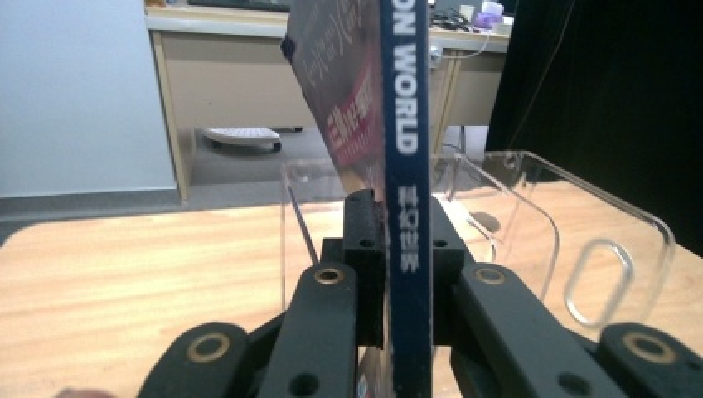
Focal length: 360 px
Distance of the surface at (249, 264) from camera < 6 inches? no
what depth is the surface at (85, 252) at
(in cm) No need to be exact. around 36 centimeters
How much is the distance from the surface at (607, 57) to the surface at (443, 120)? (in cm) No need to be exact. around 67 centimeters
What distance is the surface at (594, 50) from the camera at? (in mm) around 1349 millimeters
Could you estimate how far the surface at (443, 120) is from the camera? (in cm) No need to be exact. around 175 centimeters
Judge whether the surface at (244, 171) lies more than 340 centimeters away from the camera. no
